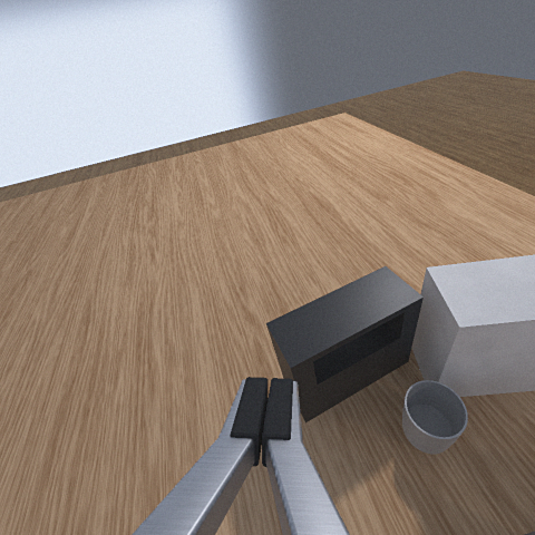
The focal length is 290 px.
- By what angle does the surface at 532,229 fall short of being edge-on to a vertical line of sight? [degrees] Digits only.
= 90
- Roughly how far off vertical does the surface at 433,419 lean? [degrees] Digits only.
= 90
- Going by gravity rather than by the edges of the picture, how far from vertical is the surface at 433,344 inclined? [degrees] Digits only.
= 0
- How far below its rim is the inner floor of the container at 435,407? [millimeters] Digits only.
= 40
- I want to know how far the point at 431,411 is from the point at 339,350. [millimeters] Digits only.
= 103
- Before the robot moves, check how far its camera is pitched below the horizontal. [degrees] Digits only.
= 40
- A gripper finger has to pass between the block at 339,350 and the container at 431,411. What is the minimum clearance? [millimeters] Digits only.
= 35
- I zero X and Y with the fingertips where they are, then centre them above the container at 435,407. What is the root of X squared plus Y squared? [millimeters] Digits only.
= 115
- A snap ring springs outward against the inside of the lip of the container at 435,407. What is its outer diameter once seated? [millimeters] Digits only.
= 43
